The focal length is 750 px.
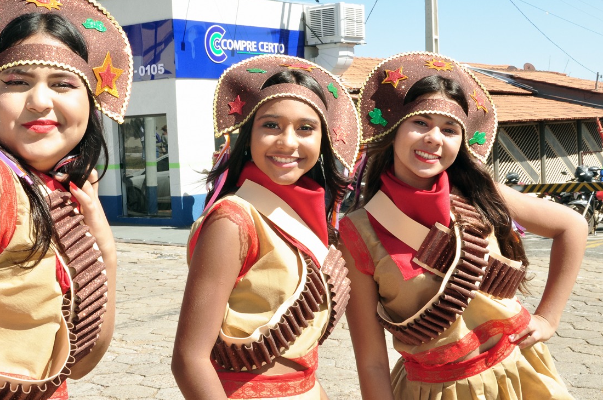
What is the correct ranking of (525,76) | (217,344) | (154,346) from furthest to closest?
(525,76), (154,346), (217,344)

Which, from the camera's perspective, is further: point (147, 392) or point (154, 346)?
point (154, 346)

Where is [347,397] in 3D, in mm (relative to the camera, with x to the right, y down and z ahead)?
(301, 1314, 5052)

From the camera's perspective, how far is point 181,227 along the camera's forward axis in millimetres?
15935

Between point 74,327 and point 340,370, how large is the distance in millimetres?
4041

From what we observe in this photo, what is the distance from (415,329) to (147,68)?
14.2 m

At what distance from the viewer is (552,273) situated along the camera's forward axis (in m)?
2.95

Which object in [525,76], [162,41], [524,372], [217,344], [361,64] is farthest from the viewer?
[525,76]

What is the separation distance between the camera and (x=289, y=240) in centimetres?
223

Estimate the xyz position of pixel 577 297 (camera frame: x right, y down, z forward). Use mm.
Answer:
(3003, 1057, 8391)

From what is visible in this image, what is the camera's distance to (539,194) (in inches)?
530

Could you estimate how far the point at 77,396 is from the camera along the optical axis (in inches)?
203

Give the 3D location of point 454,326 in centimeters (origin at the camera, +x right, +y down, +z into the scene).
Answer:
(52, 43, 259)

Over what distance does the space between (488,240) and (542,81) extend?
24376 millimetres

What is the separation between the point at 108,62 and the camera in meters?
1.90

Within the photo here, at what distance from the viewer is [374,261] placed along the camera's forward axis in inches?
102

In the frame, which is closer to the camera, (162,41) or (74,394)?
(74,394)

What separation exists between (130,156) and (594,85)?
64.7 feet

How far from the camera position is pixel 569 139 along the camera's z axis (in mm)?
23448

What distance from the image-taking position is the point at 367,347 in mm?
2506

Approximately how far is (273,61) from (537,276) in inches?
305

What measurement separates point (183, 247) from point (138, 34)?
5.57 metres

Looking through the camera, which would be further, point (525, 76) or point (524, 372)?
point (525, 76)
